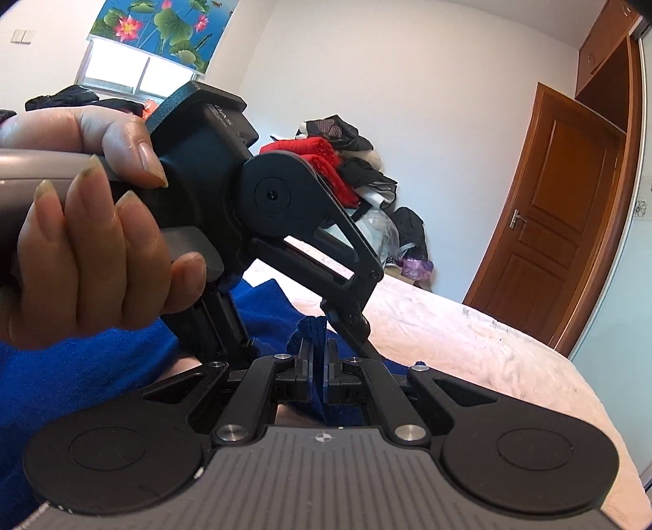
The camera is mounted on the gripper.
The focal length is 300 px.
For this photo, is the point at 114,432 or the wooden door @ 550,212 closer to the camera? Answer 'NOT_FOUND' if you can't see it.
The point at 114,432
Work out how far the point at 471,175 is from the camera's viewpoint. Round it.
192 centimetres
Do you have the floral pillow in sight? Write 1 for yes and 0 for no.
0
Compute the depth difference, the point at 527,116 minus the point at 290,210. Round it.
151 centimetres
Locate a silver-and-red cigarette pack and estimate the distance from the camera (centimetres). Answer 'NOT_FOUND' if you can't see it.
NOT_FOUND
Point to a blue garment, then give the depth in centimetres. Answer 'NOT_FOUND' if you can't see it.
82,367, 15 centimetres
